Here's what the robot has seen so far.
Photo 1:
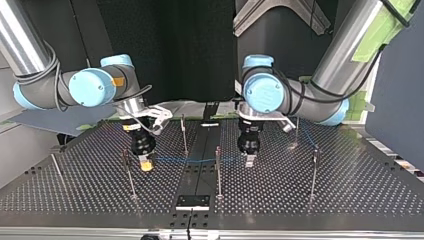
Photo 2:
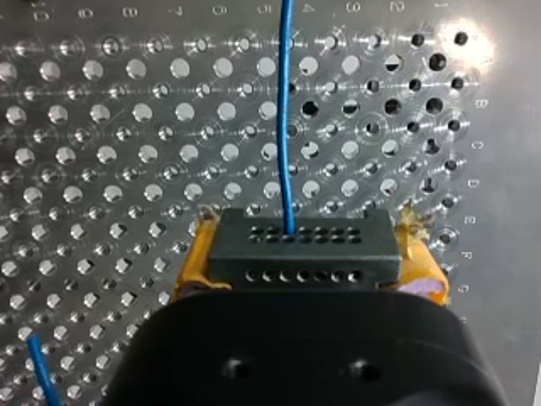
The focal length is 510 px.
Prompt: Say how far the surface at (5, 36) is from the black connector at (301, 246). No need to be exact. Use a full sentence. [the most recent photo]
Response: As the crow flies, the surface at (5, 36) to the black connector at (301, 246) is 8 inches.

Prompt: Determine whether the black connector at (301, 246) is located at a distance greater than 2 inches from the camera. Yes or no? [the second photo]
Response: Yes

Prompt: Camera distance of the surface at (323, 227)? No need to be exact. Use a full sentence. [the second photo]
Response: Looking through the camera, the surface at (323, 227) is about 5 inches away.

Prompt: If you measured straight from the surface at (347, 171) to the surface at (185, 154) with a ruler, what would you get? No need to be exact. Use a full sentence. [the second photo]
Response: The real-world distance between the surface at (347, 171) and the surface at (185, 154) is approximately 3 inches.

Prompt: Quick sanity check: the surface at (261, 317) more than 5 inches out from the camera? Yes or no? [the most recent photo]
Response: No

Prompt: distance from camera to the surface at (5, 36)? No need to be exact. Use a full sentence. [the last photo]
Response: The distance from the camera to the surface at (5, 36) is 10 inches.

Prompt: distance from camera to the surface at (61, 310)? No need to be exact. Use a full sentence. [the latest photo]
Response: The estimated depth of the surface at (61, 310) from the camera is 11 inches.

